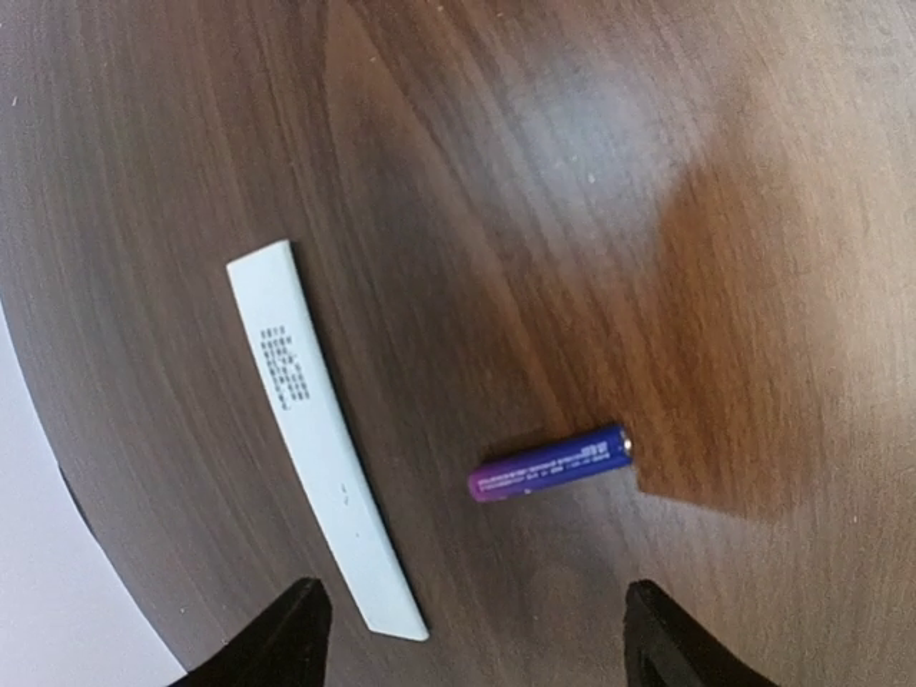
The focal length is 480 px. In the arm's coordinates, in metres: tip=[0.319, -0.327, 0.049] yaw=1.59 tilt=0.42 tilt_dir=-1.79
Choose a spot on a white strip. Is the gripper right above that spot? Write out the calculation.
White strip: at (265, 279)
Spot straight below the gripper: (535, 504)
Gap right in the picture ≈ -0.084 m
Gap up in the picture ≈ 0.060 m
Picture right, in the arm's axes = (cos(yaw), sin(yaw)) = (cos(1.59), sin(1.59)) = (-0.019, 1.000)
Picture up, in the arm's axes = (-sin(yaw), cos(yaw)) = (-1.000, -0.019)
Move = gap right * picture right + gap up * picture up = -0.084 * (-0.019, 1.000) + 0.060 * (-1.000, -0.019) = (-0.058, -0.085) m
New position = tip + move = (0.319, -0.327) + (-0.058, -0.085) = (0.261, -0.412) m
Distance to move = sqrt((-0.058)^2 + (-0.085)^2) = 0.103 m
Lined up (within 0.02 m)? 0.103 >= 0.02, so no
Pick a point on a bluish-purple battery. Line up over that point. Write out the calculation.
Bluish-purple battery: at (596, 451)
Spot straight below the gripper: (535, 504)
Gap right in the picture ≈ 0.015 m
Gap up in the picture ≈ 0.026 m
Picture right, in the arm's axes = (cos(yaw), sin(yaw)) = (cos(1.59), sin(1.59)) = (-0.019, 1.000)
Picture up, in the arm's axes = (-sin(yaw), cos(yaw)) = (-1.000, -0.019)
Move = gap right * picture right + gap up * picture up = 0.015 * (-0.019, 1.000) + 0.026 * (-1.000, -0.019) = (-0.026, 0.015) m
New position = tip + move = (0.319, -0.327) + (-0.026, 0.015) = (0.293, -0.312) m
Distance to move = sqrt((-0.026)^2 + 0.015^2) = 0.030 m
Lined up before the move (within 0.02 m)? 0.030 >= 0.02, so no
